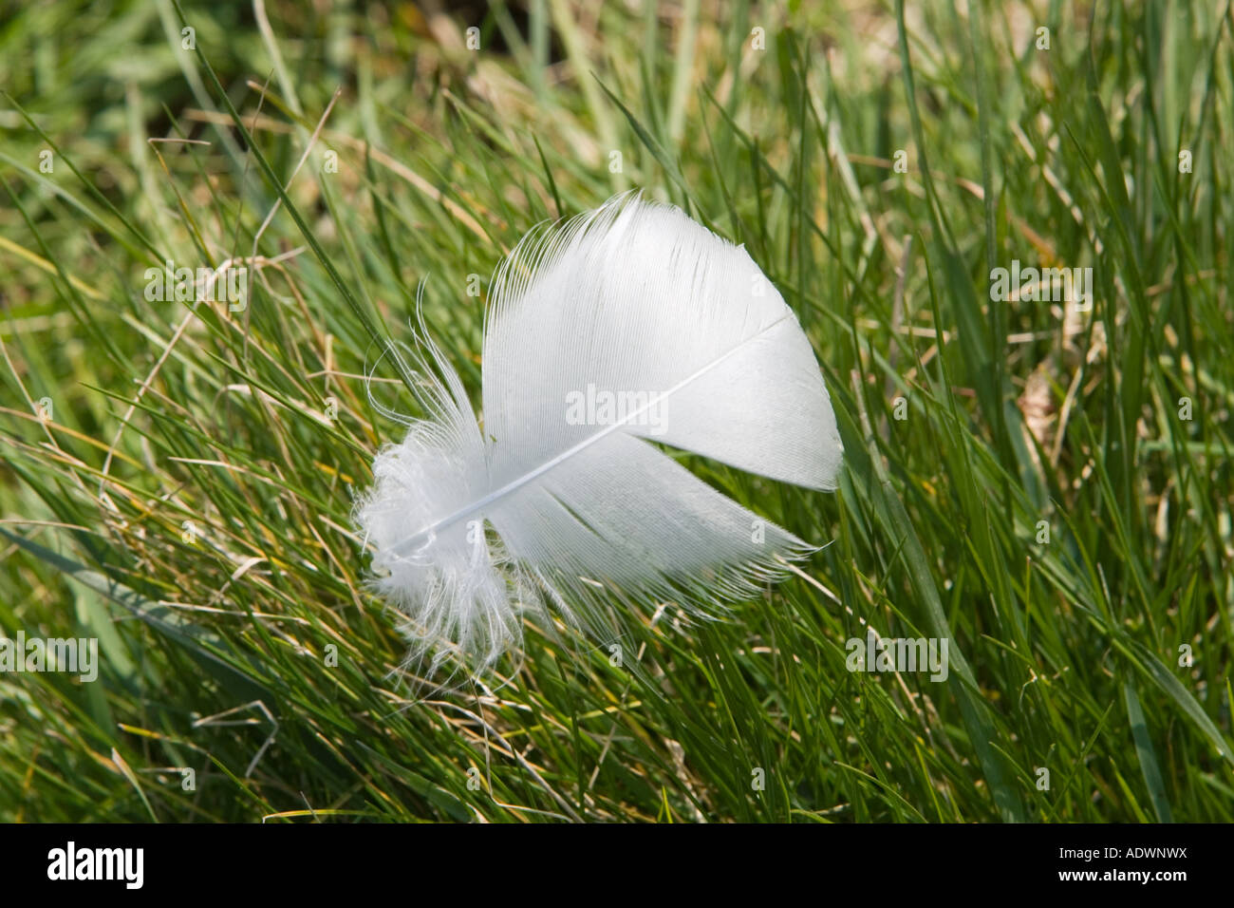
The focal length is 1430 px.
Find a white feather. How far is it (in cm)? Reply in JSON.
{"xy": [601, 463], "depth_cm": 23.0}
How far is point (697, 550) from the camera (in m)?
0.234
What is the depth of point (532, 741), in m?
0.252
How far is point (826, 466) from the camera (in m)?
0.233
